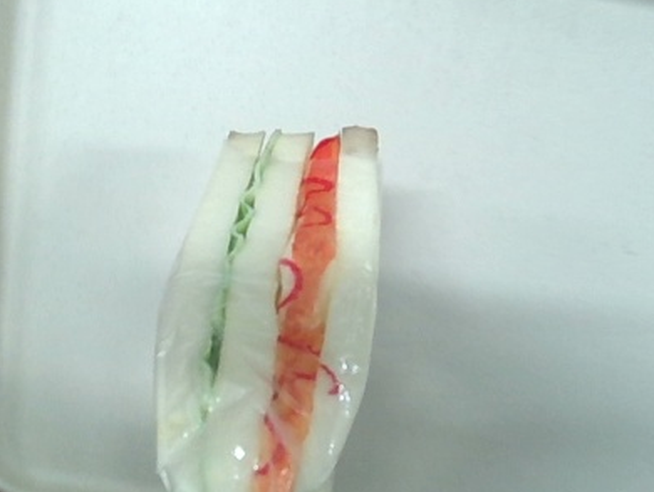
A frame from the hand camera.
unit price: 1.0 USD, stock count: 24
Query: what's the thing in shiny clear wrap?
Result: It's a sandwich.
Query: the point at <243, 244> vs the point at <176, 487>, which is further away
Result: the point at <243, 244>
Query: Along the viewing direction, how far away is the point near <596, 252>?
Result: roughly 11.6 inches
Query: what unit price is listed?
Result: The unit price is 1.0 USD.
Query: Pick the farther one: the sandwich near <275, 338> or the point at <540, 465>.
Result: the point at <540, 465>
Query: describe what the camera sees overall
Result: A wrapped sandwich with white bread stands out against a plain, pale background. It has one green leafy layer and one orange-red layer with thin reddish-pink strands. The wrap looks clear and shiny, and there is a soft shadow to the right.
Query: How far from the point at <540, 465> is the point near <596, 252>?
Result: roughly 4.1 inches
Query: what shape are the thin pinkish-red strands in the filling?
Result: curved and squiggly
